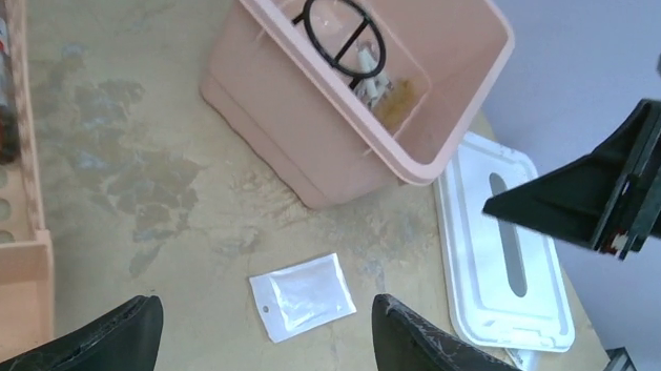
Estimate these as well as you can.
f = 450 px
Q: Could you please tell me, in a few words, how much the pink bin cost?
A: Sorry, the photo can't tell.
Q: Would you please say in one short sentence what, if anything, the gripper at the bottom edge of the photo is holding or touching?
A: The gripper does not appear to be holding or touching anything.
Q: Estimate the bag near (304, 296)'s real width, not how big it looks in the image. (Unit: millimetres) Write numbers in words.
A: fifty-nine millimetres
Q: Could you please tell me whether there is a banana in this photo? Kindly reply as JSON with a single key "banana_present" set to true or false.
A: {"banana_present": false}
